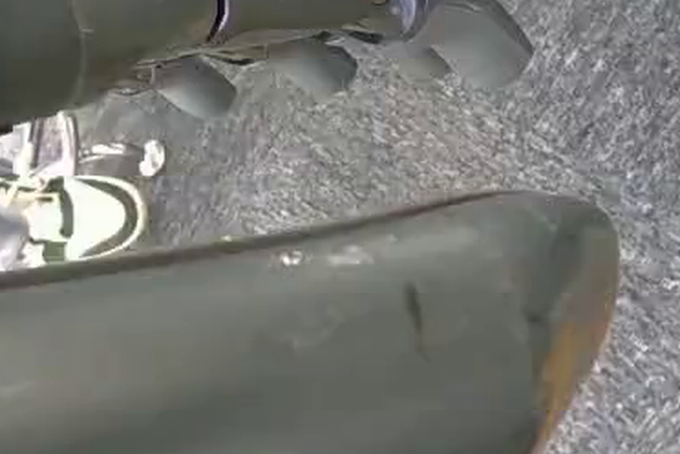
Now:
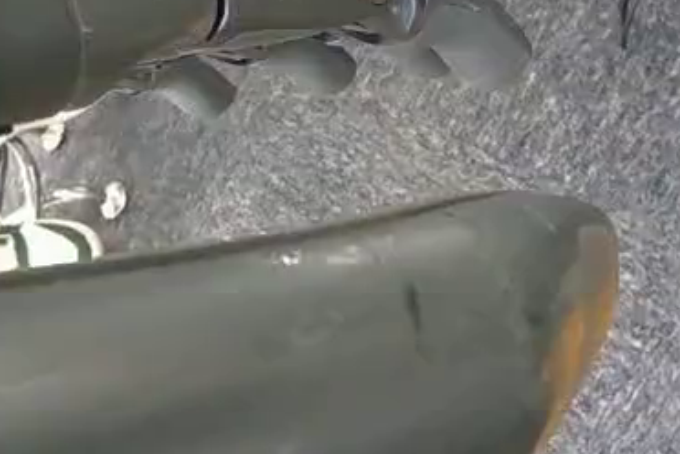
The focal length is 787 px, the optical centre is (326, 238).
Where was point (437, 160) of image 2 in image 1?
[492, 143]
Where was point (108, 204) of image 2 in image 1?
[146, 162]
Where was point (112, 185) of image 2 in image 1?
[150, 143]
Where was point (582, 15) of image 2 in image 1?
[659, 2]
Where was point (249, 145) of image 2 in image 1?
[294, 112]
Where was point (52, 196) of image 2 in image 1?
[89, 151]
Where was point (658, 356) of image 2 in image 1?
out of view
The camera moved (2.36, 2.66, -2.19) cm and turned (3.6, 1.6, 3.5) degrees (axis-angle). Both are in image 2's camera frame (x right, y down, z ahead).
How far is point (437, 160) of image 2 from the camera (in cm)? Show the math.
Match in image 1: (492, 143)
Lens distortion: small
Without the rotation = (492, 143) rotated by (-3.6, -1.6, -3.5) degrees = (464, 184)
Parallax in x = 464 - 437 = 27 px
Pixels from centre = 464 - 326 = 138 px
Depth = (focal length · move right - pixels from centre · move ahead) / parallax = (787 · 2.36 - 138 · (-2.19)) / 27 = (1857.32 - (-302.22)) / 27 = 2159.54 / 27 = 80.0 cm
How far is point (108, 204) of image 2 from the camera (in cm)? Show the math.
Match in image 1: (146, 162)
Lens distortion: small
Without the rotation = (146, 162) rotated by (-3.6, -1.6, -3.5) degrees = (121, 223)
Parallax in y = 223 - 204 = 19 px
Pixels from centre = 223 - 238 = -15 px
Depth = (focal length · move down - pixels from centre · move ahead) / parallax = (787 · 2.66 - (-15) · (-2.19)) / 19 = (2093.42 - 32.85) / 19 = 2060.57 / 19 = 108.5 cm
